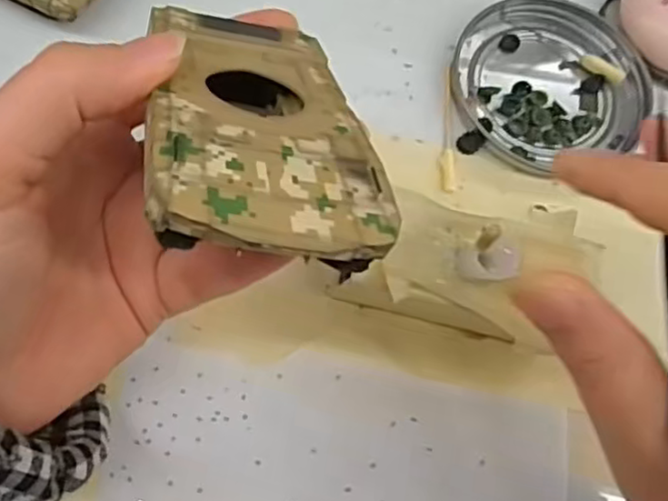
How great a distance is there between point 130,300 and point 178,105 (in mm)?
71

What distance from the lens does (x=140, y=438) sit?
231mm

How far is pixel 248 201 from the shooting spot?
0.12 meters

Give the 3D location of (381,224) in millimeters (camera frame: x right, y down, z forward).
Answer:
(8, -5, 134)

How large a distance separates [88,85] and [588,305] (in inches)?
4.89

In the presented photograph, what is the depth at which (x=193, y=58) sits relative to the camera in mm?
162

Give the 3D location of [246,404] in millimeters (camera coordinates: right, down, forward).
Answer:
(-32, 54, 243)

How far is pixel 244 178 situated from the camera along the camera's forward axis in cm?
12.9

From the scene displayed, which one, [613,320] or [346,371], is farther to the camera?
[346,371]

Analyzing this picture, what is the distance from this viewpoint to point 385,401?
0.836ft

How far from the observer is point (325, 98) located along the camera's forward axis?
0.548ft

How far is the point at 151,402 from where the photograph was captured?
0.23m

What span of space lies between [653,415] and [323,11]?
194 millimetres

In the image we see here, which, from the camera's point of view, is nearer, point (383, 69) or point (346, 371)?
point (346, 371)

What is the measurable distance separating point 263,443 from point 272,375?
0.075 feet

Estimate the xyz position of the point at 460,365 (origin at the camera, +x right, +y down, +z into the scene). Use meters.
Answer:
(0.043, 0.040, 0.262)

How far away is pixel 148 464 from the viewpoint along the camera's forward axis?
0.23m

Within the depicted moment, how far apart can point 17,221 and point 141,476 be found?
12.2 centimetres

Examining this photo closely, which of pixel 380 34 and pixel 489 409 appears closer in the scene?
pixel 489 409

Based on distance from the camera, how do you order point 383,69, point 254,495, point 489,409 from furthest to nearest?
point 383,69
point 489,409
point 254,495

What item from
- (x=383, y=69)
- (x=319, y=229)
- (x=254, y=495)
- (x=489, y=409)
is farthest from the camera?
(x=383, y=69)

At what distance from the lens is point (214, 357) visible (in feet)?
0.80
